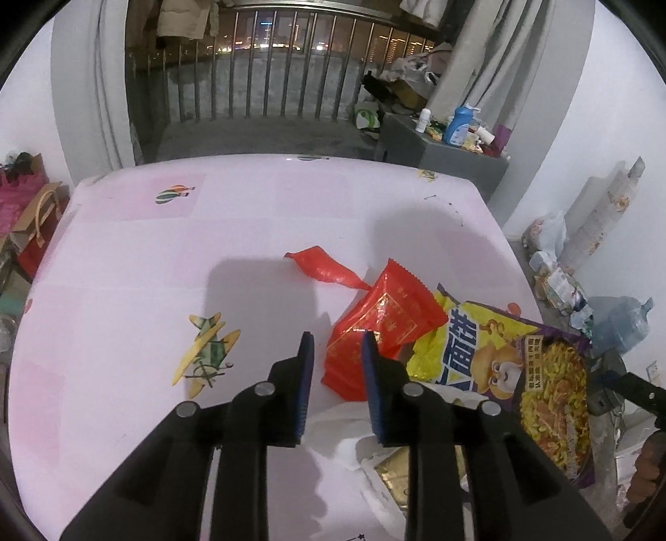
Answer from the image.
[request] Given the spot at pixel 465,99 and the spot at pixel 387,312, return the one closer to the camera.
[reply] the spot at pixel 387,312
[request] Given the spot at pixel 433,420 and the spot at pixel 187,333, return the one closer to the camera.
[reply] the spot at pixel 433,420
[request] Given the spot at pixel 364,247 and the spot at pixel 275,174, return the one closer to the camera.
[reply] the spot at pixel 364,247
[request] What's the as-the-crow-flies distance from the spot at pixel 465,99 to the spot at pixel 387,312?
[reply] 1344 mm
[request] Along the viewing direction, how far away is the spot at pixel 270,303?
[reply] 210 mm
